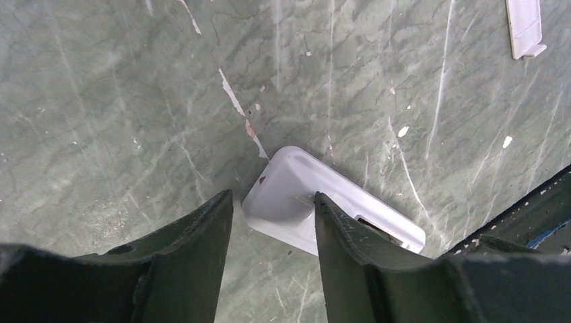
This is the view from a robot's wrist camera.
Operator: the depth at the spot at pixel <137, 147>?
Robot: It's 0.132 metres away.
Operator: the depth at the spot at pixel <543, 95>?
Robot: It's 0.219 metres away.
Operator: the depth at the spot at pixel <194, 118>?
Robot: It's 0.136 metres away.
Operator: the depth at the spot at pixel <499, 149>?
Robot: It's 0.224 metres away.
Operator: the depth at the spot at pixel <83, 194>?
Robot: It's 0.131 metres away.
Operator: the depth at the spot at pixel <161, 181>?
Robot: It's 0.141 metres away.
